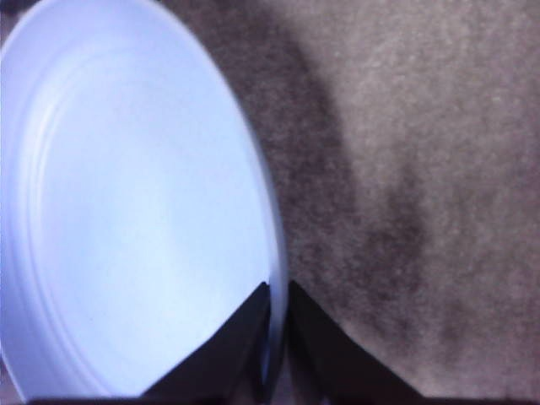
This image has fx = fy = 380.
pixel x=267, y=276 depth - 12.3 centimeters.
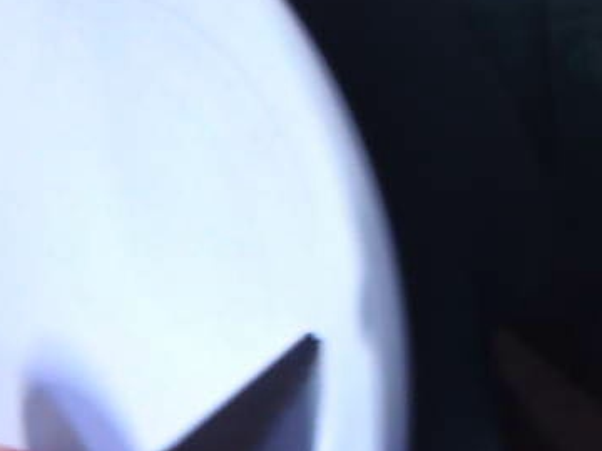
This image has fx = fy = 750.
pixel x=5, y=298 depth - 20.0 centimeters.
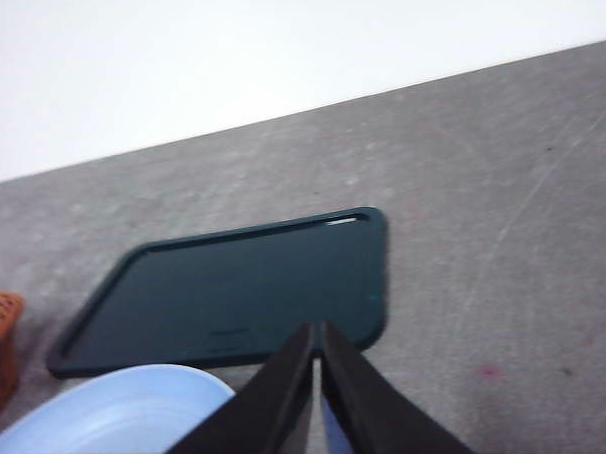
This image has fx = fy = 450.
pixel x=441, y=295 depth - 30.1 centimeters.
